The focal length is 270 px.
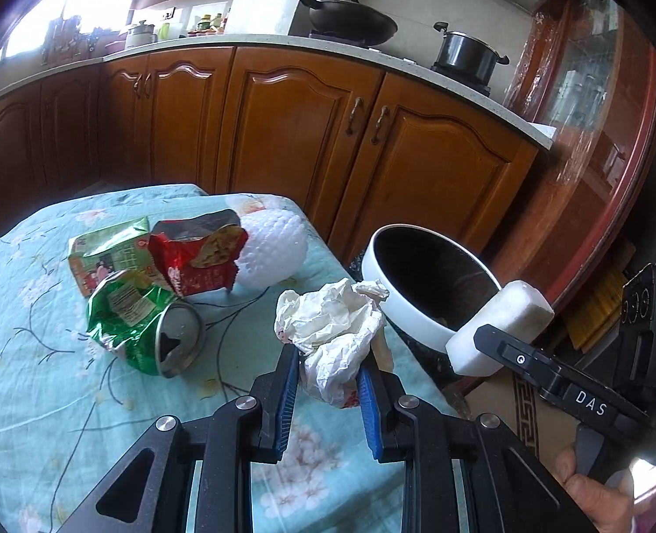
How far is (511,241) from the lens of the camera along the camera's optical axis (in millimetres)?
673

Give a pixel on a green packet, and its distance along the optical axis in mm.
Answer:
(103,250), 169 mm

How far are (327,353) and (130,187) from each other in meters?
1.354

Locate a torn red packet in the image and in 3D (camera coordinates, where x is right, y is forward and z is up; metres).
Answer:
(200,255), at (-0.089, 0.175, 0.009)

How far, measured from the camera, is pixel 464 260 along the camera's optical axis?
0.376m

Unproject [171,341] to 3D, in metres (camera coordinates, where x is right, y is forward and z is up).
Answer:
(-0.102, 0.151, -0.048)

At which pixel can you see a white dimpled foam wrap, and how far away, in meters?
[275, 250], 0.210 meters

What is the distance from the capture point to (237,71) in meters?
0.617

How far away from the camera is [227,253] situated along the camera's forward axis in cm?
19.3

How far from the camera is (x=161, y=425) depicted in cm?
5.8

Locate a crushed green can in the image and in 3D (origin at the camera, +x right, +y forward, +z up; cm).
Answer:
(143, 320), at (-12.2, 14.6, -3.4)

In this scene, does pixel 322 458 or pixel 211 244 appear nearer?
pixel 322 458

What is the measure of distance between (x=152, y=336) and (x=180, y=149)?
0.937 m

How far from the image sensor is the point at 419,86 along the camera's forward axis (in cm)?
53.2

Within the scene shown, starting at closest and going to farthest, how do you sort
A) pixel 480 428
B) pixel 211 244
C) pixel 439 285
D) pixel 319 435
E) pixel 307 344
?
pixel 480 428, pixel 307 344, pixel 319 435, pixel 211 244, pixel 439 285

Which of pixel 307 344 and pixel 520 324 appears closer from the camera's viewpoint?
pixel 307 344

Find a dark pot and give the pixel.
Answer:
(467, 53)

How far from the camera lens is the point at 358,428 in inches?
6.32

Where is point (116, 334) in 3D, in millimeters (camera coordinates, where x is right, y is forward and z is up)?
(-138, 132, -42)

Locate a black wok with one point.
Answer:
[348, 22]

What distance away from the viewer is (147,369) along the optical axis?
0.137m

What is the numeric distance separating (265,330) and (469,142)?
667 mm

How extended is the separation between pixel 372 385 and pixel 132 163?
4.311 ft
